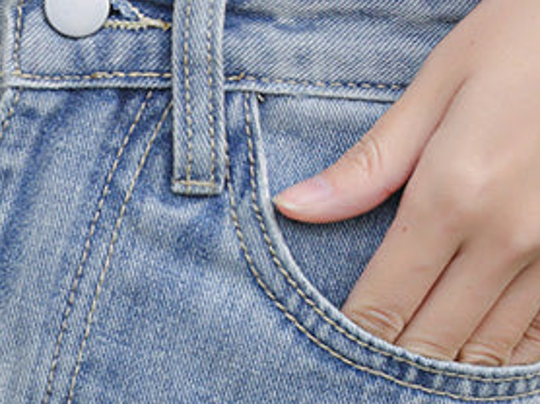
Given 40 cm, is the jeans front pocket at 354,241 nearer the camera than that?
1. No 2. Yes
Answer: 1
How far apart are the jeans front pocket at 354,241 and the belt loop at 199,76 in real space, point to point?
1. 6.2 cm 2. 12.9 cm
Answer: 1
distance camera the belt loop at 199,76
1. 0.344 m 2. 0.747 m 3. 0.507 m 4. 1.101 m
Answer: 2
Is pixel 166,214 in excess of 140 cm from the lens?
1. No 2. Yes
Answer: 1
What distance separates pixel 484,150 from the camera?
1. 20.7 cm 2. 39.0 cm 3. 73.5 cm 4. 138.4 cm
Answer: 3
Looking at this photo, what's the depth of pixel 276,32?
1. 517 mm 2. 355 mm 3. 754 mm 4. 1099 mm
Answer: 3
